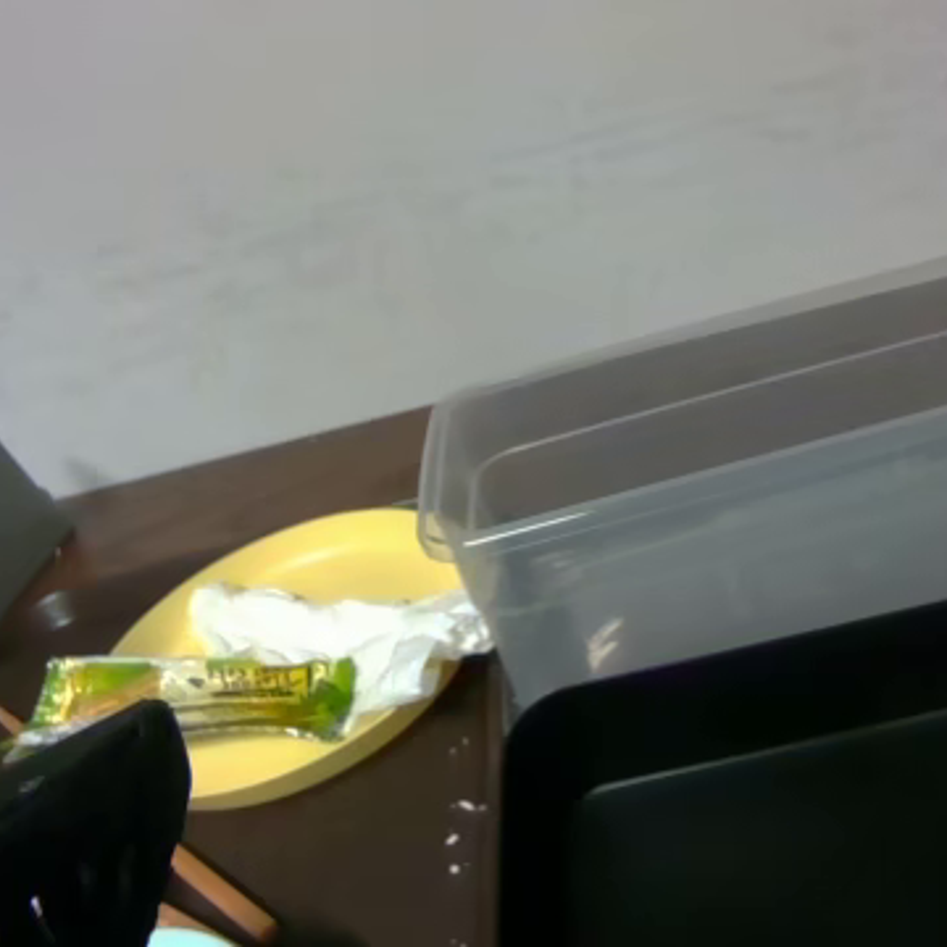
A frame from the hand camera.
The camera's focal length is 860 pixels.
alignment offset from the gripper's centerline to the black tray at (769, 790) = 6 centimetres to the right; 14 centimetres down.
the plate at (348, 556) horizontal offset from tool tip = 14 centimetres to the left.
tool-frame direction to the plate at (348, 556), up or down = Down.
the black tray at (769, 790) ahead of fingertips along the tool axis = 14 centimetres.
